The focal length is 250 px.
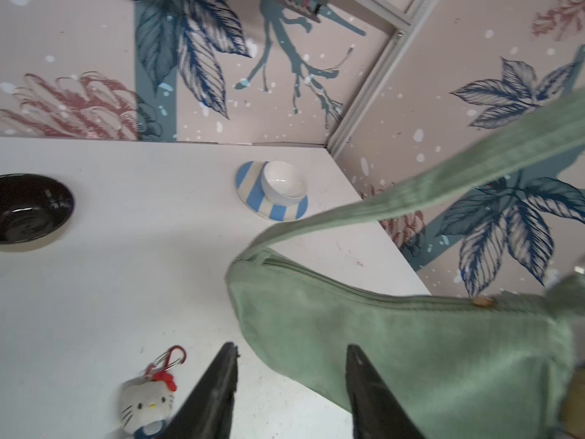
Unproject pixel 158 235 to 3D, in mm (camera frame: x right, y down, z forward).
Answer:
(-245, 26, 455)

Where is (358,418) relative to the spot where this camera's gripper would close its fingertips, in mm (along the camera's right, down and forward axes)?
(22, 14, -12)

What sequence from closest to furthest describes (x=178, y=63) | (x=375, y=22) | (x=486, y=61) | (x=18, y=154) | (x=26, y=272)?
(x=26, y=272)
(x=18, y=154)
(x=178, y=63)
(x=486, y=61)
(x=375, y=22)

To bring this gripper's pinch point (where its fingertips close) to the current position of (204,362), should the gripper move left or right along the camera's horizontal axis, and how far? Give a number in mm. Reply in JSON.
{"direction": "left", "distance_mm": 131}

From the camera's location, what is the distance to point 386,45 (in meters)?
0.748

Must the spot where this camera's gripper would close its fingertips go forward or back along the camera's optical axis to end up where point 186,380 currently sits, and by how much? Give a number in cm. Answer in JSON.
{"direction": "forward", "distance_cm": 25.4}

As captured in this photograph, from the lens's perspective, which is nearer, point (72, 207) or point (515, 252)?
point (72, 207)

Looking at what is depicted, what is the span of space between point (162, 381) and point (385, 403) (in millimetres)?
352

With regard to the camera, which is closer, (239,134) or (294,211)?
(294,211)

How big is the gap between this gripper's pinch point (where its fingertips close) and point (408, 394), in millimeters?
157

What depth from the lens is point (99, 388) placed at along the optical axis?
310 millimetres

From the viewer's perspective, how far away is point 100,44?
45.3 centimetres

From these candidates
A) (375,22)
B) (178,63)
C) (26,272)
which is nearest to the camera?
(26,272)

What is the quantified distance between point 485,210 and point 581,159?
0.611ft

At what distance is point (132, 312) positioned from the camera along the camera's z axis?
0.369 m

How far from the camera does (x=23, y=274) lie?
1.119 ft

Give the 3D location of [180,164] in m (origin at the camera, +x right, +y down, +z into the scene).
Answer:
(-0.263, -0.122, 0.578)

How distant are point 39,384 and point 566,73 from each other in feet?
3.201

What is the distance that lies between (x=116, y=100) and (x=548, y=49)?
2.996ft

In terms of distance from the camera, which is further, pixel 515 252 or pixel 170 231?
pixel 515 252

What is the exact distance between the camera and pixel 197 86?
597mm

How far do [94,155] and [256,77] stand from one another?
41.8 centimetres

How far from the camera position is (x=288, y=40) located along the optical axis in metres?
0.623

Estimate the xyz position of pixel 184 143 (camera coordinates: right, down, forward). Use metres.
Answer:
(-0.291, -0.192, 0.663)

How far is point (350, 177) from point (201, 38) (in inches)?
24.94

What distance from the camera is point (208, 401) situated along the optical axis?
6.6cm

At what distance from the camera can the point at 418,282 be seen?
698 millimetres
